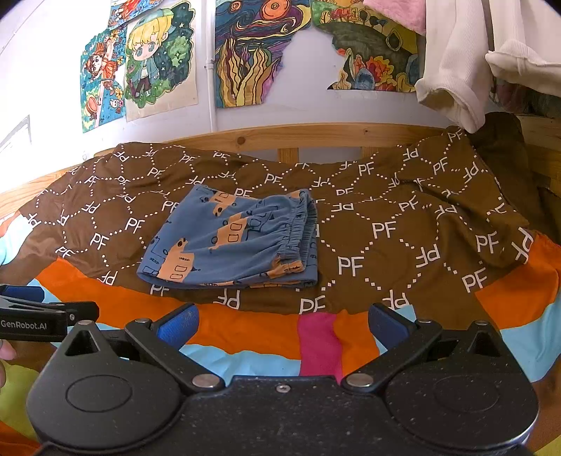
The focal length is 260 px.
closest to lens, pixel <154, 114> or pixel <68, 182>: pixel <68, 182>
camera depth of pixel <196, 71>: 57 cm
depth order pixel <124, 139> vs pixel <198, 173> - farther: pixel <124, 139>
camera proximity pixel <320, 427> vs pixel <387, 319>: pixel <320, 427>
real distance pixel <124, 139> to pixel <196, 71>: 32 cm
